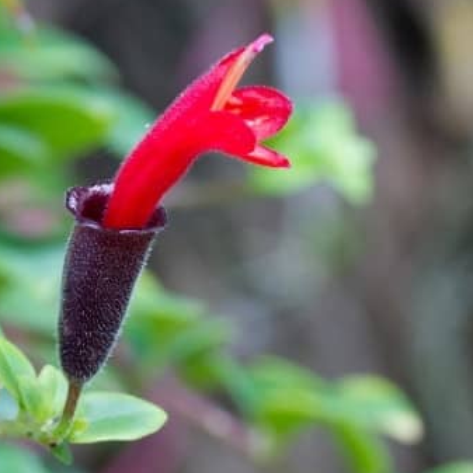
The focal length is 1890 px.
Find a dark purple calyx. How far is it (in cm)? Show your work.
Pixel: (98, 280)
Endpoints: (80, 382), (112, 187)
Apparent span = √((112 − 80)² + (382 − 187)²) = 198 px
Physical span ≈ 2.4 cm
Distance = focal length × physical span / apparent span = 1890 × 2.4 / 198 = 22.9 cm
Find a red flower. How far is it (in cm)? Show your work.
Pixel: (200, 135)
Endpoints: (104, 216), (271, 40)
Apparent span = √((271 − 104)² + (216 − 40)²) = 243 px
Physical span ≈ 2.8 cm
Distance = focal length × physical span / apparent span = 1890 × 2.8 / 243 = 21.8 cm
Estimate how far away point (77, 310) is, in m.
0.229
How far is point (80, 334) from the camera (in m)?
0.228
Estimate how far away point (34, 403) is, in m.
0.223
